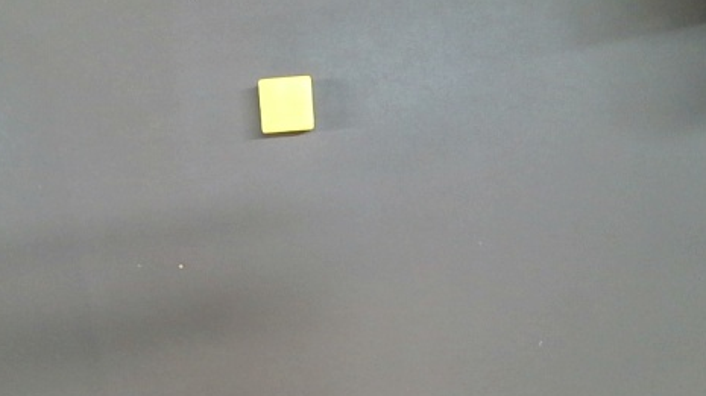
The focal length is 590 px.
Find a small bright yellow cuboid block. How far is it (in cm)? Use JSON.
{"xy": [284, 96], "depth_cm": 55.1}
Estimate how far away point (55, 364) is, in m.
0.65
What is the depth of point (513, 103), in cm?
58.4
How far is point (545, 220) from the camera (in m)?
0.60
